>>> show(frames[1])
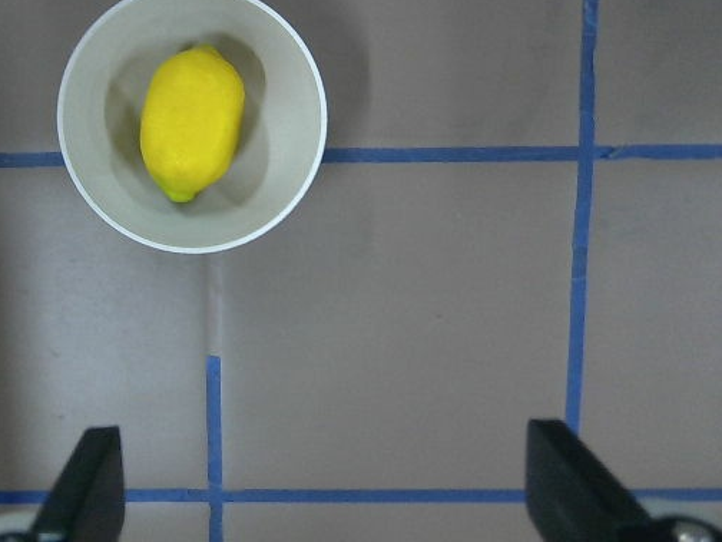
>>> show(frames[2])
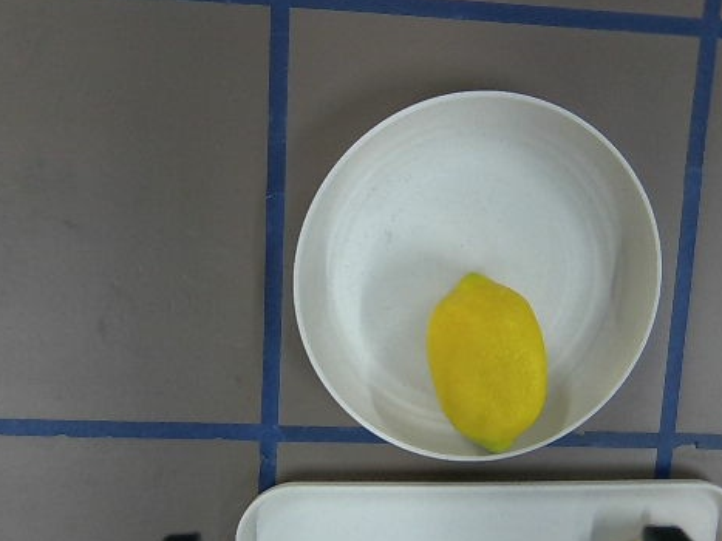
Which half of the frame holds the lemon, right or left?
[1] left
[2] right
2
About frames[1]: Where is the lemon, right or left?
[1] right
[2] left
2
